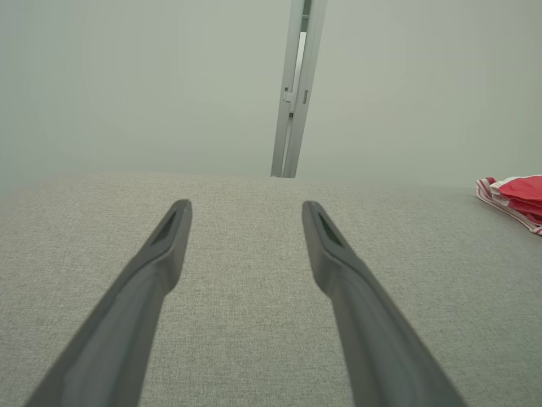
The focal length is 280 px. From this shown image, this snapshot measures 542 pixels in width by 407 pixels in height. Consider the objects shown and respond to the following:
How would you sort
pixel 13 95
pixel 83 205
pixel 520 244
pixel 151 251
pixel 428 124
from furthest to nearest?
pixel 428 124 > pixel 13 95 > pixel 520 244 > pixel 83 205 > pixel 151 251

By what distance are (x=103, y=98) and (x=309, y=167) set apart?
62.0 cm

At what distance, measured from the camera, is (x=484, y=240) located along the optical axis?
1.343 ft

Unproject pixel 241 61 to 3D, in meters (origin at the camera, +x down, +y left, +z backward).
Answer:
(-0.371, 0.074, -0.698)

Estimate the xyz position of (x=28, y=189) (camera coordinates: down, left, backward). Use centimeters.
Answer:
(-2.2, 40.0, -40.4)

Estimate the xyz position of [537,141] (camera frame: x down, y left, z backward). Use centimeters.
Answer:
(-20.1, -85.5, -94.0)

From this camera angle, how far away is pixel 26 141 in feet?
2.29

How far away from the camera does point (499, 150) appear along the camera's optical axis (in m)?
0.94

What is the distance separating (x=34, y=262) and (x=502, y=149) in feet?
4.01

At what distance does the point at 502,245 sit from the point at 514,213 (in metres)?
0.14

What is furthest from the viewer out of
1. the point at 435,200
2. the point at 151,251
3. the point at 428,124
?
the point at 428,124

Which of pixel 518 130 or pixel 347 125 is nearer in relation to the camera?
pixel 347 125

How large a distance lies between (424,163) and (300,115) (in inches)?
17.37

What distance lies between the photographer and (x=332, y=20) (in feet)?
2.23

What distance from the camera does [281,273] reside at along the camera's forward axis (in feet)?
0.97

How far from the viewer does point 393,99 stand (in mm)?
801

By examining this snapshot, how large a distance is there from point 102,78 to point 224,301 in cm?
70.3

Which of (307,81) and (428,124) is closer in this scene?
(307,81)

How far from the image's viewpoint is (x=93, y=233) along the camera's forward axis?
0.31m

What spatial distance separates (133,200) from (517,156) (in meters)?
1.17

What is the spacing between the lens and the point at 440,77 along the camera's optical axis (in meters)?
0.79

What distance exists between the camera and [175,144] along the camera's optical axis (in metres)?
0.77

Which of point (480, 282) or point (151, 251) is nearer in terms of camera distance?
point (151, 251)
